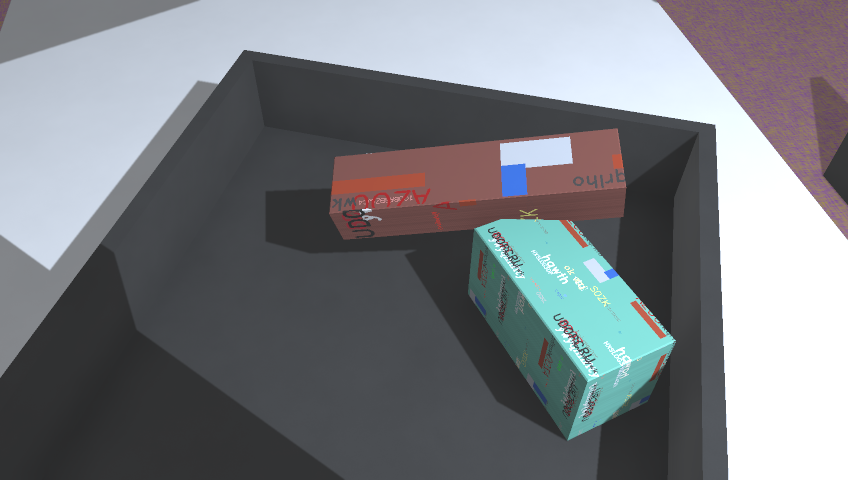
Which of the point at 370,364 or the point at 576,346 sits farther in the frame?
the point at 370,364

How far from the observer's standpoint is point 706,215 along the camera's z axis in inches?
19.92

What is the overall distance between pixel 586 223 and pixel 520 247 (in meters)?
0.138

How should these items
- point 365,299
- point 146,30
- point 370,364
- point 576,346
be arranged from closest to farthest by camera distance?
point 576,346, point 370,364, point 365,299, point 146,30

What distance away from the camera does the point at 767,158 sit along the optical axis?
66.4 cm

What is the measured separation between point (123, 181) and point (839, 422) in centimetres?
58.4

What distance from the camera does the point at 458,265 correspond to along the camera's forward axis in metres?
0.566

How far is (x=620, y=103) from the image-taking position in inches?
28.21

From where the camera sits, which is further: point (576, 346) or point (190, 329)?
point (190, 329)

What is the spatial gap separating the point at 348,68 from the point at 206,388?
29.0 cm

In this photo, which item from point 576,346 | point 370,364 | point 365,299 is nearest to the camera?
point 576,346

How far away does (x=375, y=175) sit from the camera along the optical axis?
0.504 m

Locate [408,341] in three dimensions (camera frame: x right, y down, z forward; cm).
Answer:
(-1.1, 7.2, 51.8)

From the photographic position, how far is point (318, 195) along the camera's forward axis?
61.7cm

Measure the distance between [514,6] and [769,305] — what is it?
457 mm

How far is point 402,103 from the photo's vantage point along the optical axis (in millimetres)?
618

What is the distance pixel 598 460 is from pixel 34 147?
0.553m

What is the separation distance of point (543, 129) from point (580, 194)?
14.5 centimetres

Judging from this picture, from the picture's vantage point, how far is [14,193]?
619mm

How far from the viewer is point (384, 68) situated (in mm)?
751

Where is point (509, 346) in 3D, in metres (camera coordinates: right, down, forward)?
(0.060, 0.074, 0.505)

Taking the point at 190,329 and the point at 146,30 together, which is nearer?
the point at 190,329

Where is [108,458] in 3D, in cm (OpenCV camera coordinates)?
(-19.8, 13.7, 45.5)
